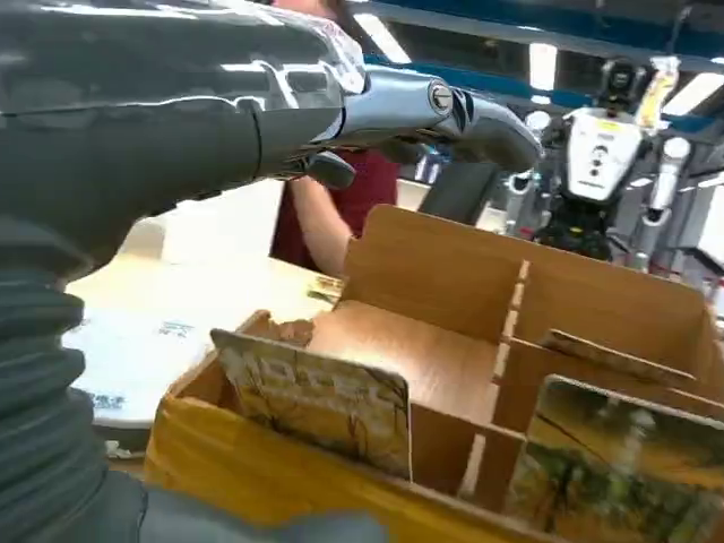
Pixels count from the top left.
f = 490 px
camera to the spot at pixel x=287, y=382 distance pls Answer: The camera is 5.1 in from the spot at pixel x=287, y=382.
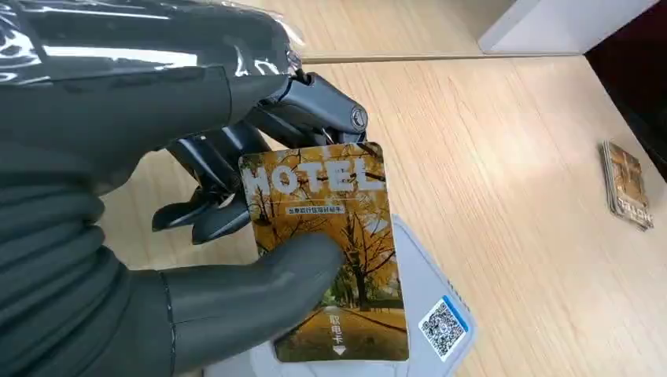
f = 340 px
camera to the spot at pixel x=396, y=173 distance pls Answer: The camera is 8.6 in from the spot at pixel x=396, y=173.
